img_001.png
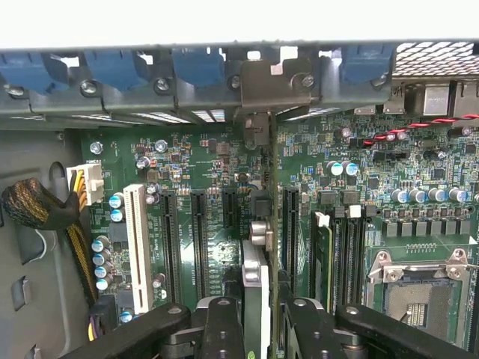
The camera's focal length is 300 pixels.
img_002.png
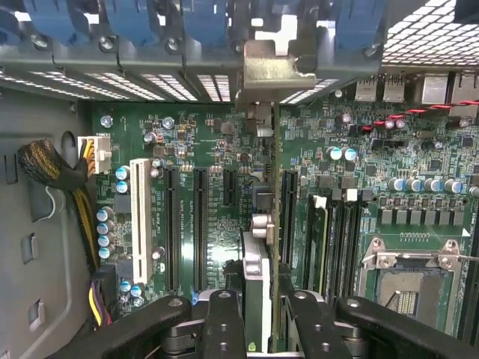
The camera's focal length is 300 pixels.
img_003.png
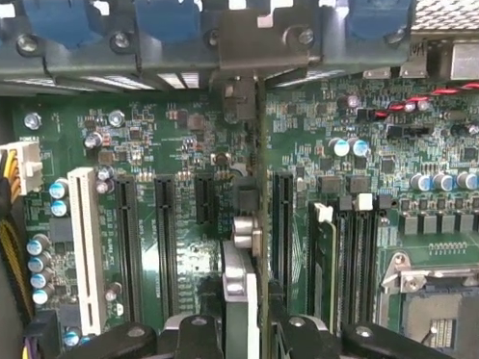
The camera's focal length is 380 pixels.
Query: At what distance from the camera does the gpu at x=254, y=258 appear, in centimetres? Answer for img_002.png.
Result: Approximately 13.6 cm
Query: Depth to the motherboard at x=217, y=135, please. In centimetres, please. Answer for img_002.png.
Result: Approximately 20.2 cm
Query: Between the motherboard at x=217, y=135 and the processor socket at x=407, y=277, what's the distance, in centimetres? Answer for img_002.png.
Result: Approximately 17.6 cm
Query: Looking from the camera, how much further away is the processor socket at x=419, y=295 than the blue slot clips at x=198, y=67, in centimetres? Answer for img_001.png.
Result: Approximately 14.3 cm
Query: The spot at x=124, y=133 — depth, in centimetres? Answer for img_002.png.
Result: Approximately 20.1 cm
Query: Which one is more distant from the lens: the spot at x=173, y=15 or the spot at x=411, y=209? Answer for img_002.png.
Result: The spot at x=411, y=209
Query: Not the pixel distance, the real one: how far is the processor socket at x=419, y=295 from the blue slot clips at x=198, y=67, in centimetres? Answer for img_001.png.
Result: Approximately 23.0 cm
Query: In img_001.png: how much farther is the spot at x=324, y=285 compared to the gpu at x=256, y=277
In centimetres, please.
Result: Approximately 7.1 cm
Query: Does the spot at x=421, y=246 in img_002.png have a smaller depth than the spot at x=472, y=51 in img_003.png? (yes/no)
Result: No
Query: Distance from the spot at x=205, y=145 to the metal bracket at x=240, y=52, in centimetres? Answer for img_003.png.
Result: Approximately 11.3 cm
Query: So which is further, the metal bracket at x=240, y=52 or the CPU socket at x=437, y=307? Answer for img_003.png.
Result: The CPU socket
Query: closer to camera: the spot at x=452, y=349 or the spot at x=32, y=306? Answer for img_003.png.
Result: The spot at x=32, y=306
